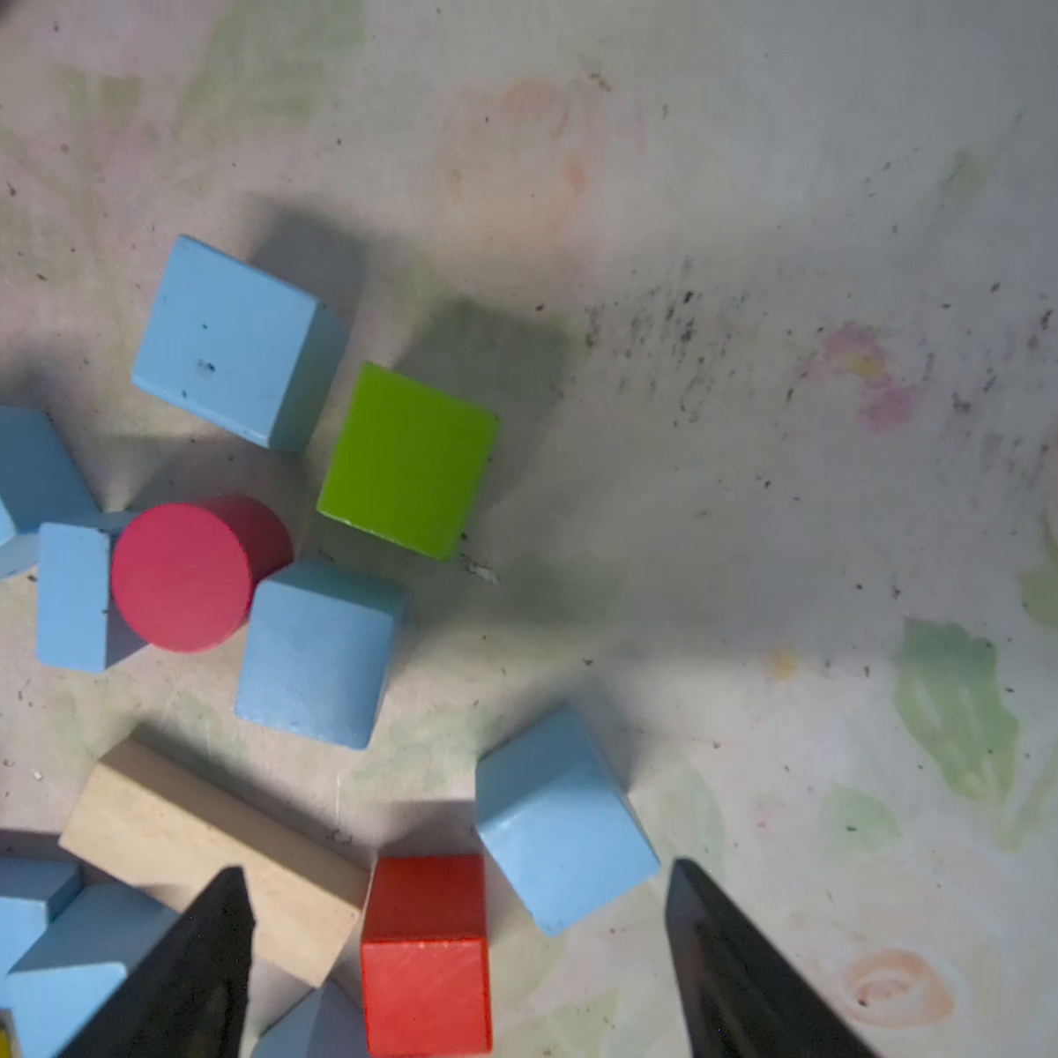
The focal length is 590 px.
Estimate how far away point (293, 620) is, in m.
0.126
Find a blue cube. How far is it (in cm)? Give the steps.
Pixel: (561, 818)
Edge pixels: (493, 860), (619, 783)
Size in pixels = sqrt((619 - 493)**2 + (860 - 783)**2) = 148 px
Real size ~ 3.2 cm
Depth = focal length * real size / size in pixels = 590 * 3.2 / 148 = 12.8 cm
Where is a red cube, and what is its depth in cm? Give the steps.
Pixel: (424, 942)
Edge pixels: (361, 959), (489, 955)
Size in pixels = sqrt((489 - 361)**2 + (959 - 955)**2) = 128 px
Real size ~ 2.9 cm
Depth = focal length * real size / size in pixels = 590 * 2.9 / 128 = 13.4 cm
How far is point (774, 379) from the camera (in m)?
0.145
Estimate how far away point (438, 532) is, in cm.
12.2
